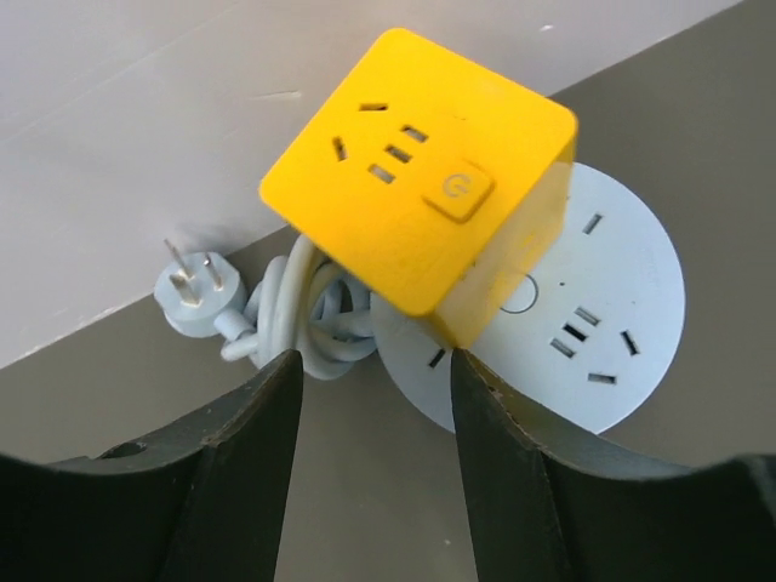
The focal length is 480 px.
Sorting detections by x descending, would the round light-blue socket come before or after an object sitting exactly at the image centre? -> before
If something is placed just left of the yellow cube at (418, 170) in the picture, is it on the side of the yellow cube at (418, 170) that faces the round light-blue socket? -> no
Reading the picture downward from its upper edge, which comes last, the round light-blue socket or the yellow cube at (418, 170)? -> the round light-blue socket
